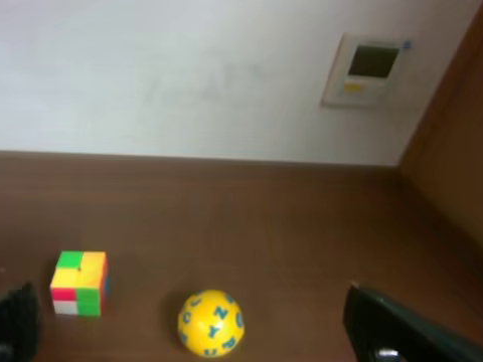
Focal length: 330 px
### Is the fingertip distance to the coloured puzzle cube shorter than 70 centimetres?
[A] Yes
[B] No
A

